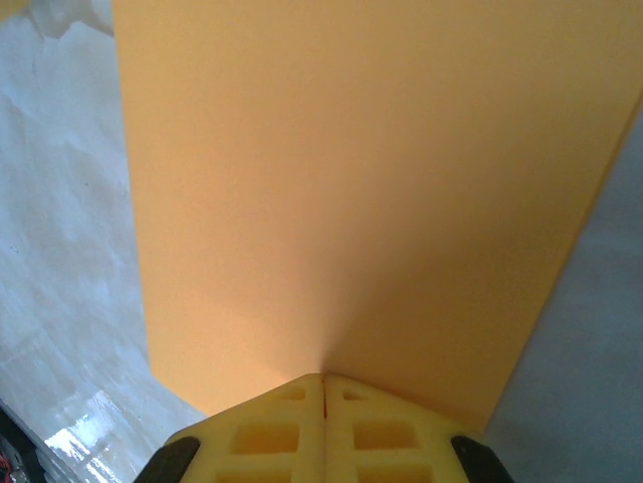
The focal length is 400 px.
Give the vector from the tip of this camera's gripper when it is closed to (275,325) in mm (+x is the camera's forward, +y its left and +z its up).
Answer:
(2, 12, 16)

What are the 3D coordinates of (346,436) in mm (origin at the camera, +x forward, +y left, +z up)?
(65, -4, -31)

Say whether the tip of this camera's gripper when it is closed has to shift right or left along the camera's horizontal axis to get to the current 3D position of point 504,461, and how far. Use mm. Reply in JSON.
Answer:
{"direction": "right", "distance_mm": 34}

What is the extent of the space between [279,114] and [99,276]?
10.2 cm

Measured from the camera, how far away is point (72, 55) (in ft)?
0.34

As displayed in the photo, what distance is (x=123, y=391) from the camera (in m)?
0.16

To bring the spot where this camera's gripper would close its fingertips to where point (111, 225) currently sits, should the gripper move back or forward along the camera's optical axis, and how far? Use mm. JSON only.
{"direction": "forward", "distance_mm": 28}

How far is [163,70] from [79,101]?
0.04 m

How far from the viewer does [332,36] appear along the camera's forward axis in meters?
0.06

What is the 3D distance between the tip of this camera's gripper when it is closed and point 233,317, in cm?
3.0

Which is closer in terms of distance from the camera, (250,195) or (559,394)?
(559,394)

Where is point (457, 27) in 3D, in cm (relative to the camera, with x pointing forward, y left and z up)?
(5.3, -1.8, 2.9)

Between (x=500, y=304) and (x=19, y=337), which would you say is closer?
(x=500, y=304)

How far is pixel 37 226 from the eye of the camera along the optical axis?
154 mm

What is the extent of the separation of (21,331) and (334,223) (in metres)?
0.23

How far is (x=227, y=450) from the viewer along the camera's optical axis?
61 mm

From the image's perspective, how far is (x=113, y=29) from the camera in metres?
0.09

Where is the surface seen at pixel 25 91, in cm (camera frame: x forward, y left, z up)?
(12.2, 9.3, 4.8)

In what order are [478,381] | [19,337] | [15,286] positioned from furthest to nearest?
1. [19,337]
2. [15,286]
3. [478,381]

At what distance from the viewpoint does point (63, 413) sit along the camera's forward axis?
0.23 metres

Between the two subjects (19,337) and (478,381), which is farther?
(19,337)

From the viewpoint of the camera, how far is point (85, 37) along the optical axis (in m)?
0.10

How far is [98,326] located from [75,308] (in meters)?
0.02

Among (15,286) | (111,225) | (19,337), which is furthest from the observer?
(19,337)

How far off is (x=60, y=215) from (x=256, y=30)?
0.11 metres

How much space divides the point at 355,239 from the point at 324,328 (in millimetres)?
24

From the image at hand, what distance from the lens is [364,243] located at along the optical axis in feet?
0.24
